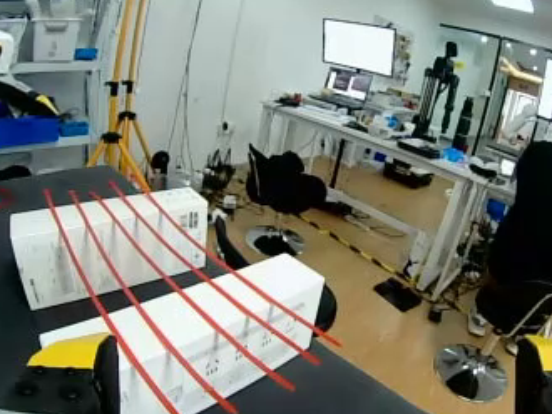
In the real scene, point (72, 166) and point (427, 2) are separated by 5.47m, point to point.
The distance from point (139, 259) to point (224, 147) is 2.84m.
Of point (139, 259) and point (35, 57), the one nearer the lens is point (139, 259).
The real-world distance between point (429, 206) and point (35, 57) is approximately 3.44m.
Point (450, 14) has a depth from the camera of 4.82m.
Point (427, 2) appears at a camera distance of 4.62m.
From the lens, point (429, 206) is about 3.27m away.
